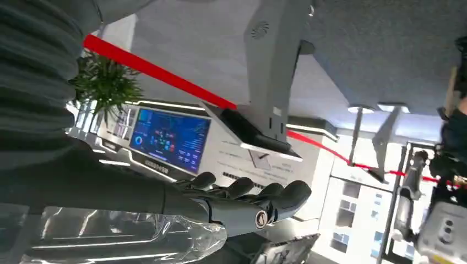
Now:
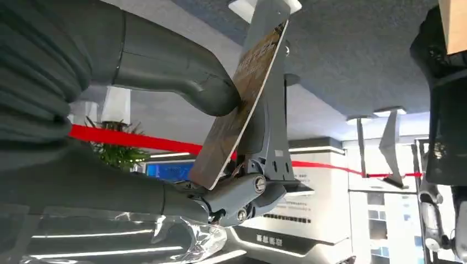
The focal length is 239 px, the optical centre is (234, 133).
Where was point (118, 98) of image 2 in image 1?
[121, 25]
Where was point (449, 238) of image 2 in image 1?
[414, 233]
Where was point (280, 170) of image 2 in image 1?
[274, 128]
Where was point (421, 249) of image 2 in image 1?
[378, 243]
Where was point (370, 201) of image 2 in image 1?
[345, 192]
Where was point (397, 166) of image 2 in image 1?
[383, 162]
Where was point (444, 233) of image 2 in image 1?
[411, 227]
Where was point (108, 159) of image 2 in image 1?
[101, 88]
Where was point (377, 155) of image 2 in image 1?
[367, 149]
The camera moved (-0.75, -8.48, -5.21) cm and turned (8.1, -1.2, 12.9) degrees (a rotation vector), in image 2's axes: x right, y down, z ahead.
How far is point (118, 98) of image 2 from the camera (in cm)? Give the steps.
Match in image 1: (121, 25)
Lens distortion: small
With the camera's turn undone = (121, 25) rotated by (-8.1, 1.2, -12.9) degrees = (115, 89)
Shift in y = 89 − 98 = -9 px, too small to triangulate
Depth by eye ≈ 238.2 cm
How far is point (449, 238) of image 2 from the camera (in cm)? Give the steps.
Match in image 1: (414, 233)
Lens distortion: small
With the camera's turn undone = (414, 233) rotated by (-8.1, 1.2, -12.9) degrees = (457, 229)
Shift in y = 229 − 238 = -9 px, too small to triangulate
Depth by eye ≈ 146.7 cm
